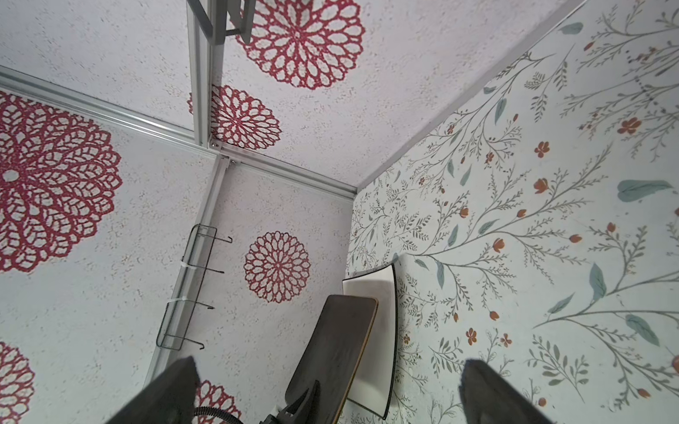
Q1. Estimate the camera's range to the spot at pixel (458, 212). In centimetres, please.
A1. 42.1 centimetres

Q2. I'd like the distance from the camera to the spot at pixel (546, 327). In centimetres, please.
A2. 27.5 centimetres

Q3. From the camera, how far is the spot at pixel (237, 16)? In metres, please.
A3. 0.340 metres

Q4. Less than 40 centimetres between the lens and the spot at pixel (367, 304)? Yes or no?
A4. no

